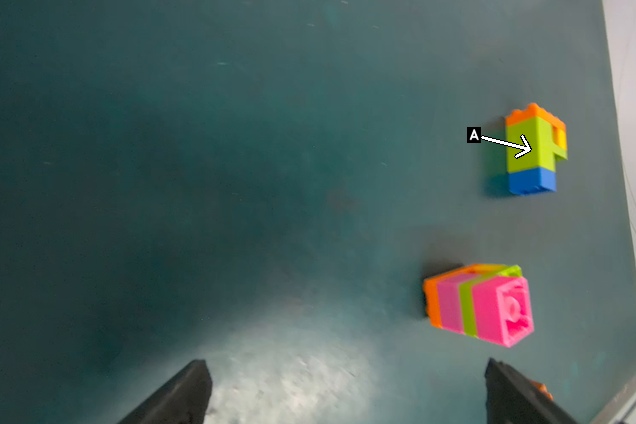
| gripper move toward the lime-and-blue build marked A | right: 173mm / up: 21mm / forward: 211mm |
